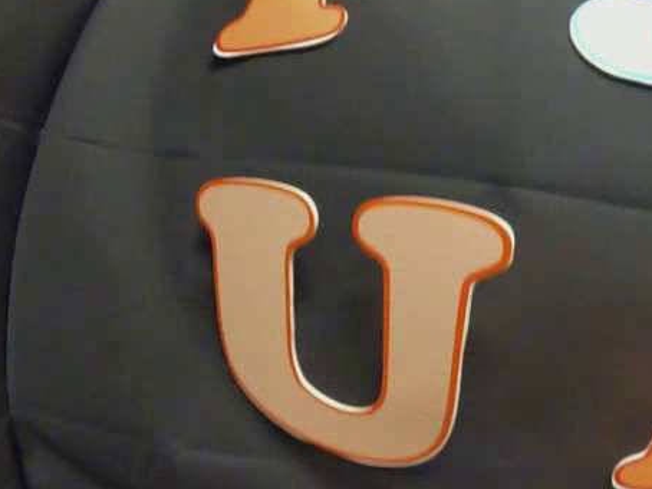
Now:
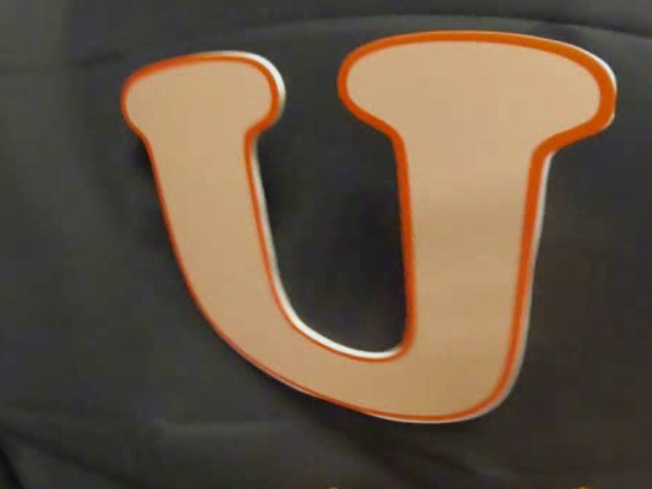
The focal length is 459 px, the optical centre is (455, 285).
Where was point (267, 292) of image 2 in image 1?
[285, 357]
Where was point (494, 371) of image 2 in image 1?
[435, 431]
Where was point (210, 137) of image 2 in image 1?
[262, 247]
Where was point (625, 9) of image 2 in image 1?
[551, 174]
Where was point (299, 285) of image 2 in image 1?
[307, 353]
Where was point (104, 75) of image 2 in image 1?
[179, 167]
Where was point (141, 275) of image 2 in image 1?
[186, 330]
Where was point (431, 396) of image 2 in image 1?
[389, 444]
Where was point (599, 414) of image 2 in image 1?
[518, 472]
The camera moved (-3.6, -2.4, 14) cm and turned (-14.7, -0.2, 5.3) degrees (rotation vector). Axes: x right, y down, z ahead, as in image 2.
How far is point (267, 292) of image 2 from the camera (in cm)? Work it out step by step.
Match in image 1: (285, 357)
Lens distortion: too large to triangulate
Depth: about 33.4 cm
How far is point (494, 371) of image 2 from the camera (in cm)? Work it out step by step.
Match in image 1: (435, 431)
Lens distortion: too large to triangulate
Depth: about 32.8 cm
